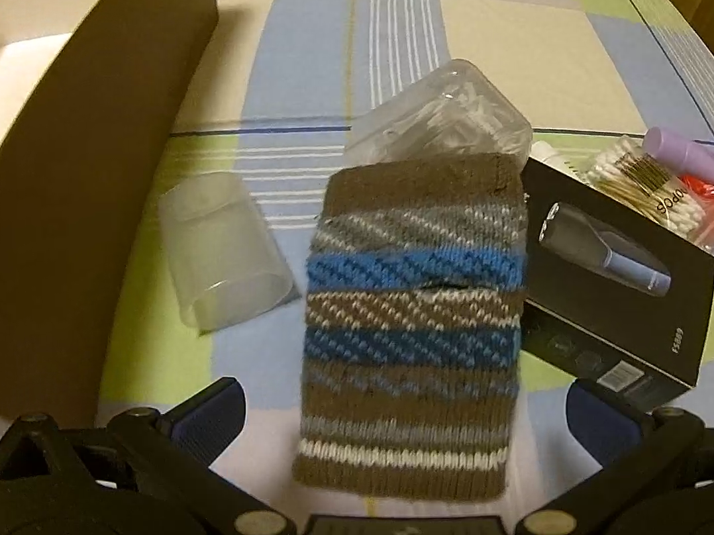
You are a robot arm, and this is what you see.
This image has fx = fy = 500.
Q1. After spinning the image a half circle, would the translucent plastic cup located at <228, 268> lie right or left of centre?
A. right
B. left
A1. A

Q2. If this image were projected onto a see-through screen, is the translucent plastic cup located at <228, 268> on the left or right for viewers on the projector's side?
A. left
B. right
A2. A

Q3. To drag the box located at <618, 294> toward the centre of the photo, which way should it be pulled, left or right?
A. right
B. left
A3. B

